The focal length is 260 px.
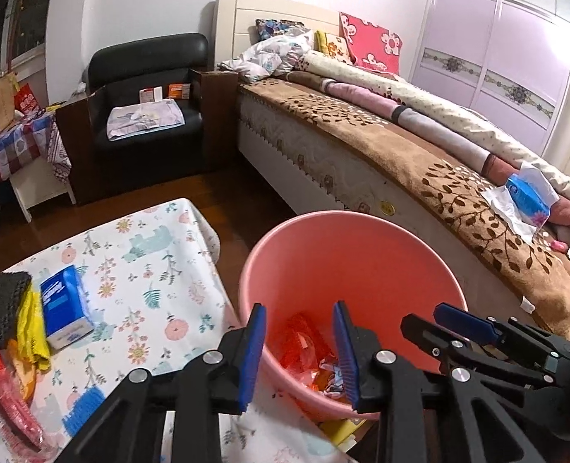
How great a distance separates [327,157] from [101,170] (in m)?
1.04

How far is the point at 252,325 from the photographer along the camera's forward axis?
0.10 meters

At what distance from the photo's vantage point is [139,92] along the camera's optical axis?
44.83 inches

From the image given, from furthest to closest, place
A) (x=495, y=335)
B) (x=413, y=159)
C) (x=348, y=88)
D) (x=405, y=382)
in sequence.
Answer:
(x=348, y=88) > (x=413, y=159) > (x=495, y=335) > (x=405, y=382)

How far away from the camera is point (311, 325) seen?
38.4cm

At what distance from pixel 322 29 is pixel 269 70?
928 millimetres

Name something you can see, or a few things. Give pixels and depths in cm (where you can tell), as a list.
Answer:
- blue tissue pack (65, 307)
- pink bucket (294, 241): 27.4 cm
- floral cloth (154, 261): 25.1 cm
- black sponge (3, 307)
- bed (381, 137): 61.6 cm
- yellow bag (34, 332)

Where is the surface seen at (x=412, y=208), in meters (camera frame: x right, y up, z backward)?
(0.277, 0.053, -0.505)

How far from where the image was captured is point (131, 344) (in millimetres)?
181

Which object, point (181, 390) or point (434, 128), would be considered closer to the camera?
point (181, 390)

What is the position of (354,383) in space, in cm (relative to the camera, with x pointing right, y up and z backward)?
(2.0, -4.6, -6.4)

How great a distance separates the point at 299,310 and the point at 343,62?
6.343 feet

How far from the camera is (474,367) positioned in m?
0.08

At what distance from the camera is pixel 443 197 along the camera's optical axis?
43.7cm

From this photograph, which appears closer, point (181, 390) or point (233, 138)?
point (181, 390)

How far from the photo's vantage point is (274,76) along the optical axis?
118.9 centimetres

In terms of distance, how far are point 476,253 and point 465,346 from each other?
0.38 metres

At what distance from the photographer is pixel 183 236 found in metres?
0.28
